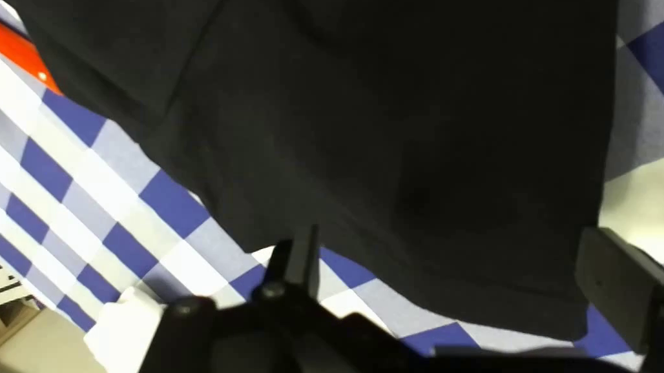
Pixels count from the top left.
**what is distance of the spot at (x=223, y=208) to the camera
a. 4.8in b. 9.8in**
b

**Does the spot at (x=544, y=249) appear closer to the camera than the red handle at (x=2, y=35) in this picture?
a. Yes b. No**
a

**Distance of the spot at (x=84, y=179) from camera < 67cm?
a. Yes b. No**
a

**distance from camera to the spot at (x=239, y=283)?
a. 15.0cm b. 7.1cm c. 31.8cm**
c

